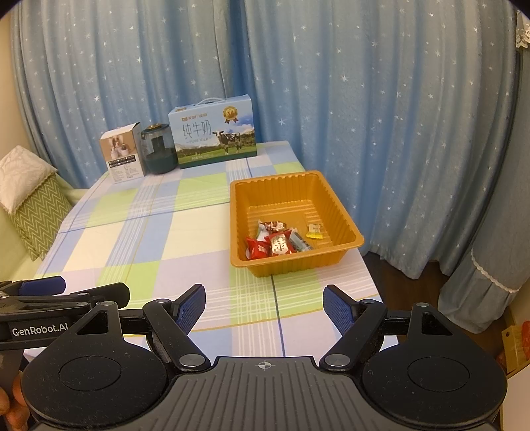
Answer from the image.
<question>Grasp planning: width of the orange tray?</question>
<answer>21.7 centimetres</answer>
